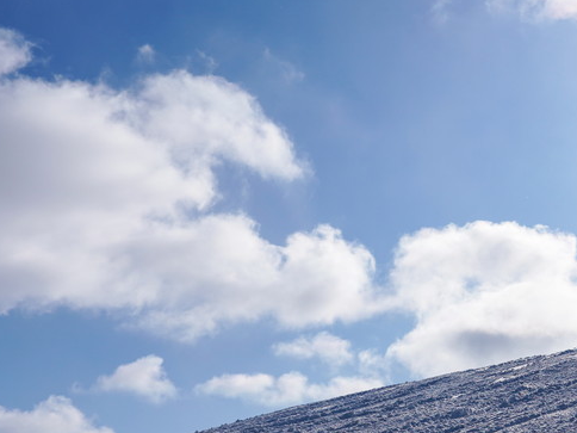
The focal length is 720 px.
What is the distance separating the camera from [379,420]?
12.0 m

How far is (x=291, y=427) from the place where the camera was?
13087mm

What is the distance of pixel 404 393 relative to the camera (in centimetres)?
1505

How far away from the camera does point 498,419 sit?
1008 cm

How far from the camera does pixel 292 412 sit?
1547cm

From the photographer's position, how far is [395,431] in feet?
35.1

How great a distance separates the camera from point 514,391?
12188 millimetres
